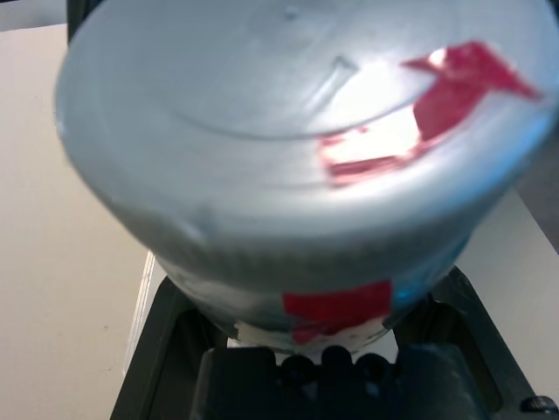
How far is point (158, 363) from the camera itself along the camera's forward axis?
7.1cm

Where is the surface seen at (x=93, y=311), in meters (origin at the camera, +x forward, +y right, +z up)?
(0.206, -0.111, -0.060)

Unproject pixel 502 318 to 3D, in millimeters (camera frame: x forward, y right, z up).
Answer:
(185, 121, -58)

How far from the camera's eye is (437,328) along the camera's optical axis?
86 millimetres

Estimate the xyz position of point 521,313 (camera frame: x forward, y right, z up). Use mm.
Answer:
(186, 132, -56)

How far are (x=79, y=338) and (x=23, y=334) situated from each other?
34mm

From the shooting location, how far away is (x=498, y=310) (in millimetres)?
188

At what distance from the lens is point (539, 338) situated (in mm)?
178

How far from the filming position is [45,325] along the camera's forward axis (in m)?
0.201

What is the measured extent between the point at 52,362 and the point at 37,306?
41 mm

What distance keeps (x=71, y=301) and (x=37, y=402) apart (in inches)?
2.20

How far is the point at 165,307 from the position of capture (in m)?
0.084

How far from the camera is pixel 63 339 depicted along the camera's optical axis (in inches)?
7.68

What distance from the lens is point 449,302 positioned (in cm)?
8.1

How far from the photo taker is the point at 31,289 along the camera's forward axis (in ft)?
0.709
